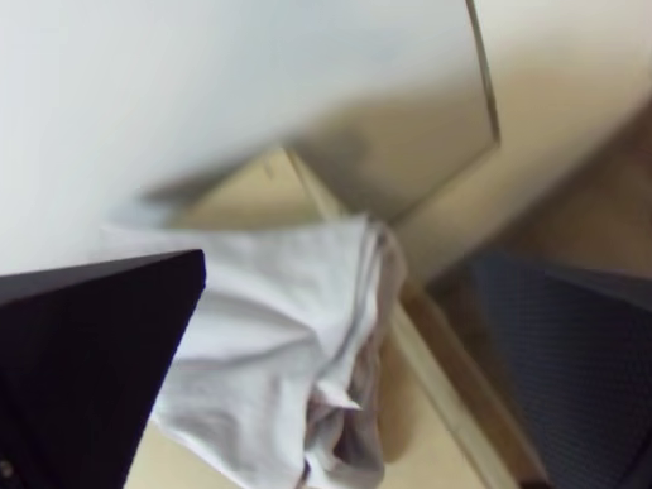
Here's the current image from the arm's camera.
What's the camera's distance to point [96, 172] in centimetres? 38.2
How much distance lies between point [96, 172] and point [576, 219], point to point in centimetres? 103.1
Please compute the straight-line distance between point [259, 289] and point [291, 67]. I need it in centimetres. 21.6
